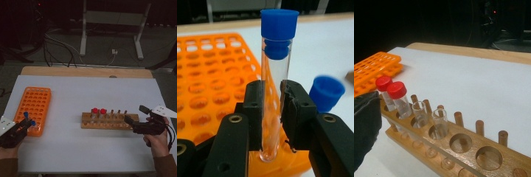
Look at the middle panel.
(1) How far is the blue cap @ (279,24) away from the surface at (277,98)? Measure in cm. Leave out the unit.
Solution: 3.4
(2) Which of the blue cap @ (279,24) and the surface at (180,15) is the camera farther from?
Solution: surface at (180,15)
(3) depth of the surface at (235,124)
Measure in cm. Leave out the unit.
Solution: 6.8
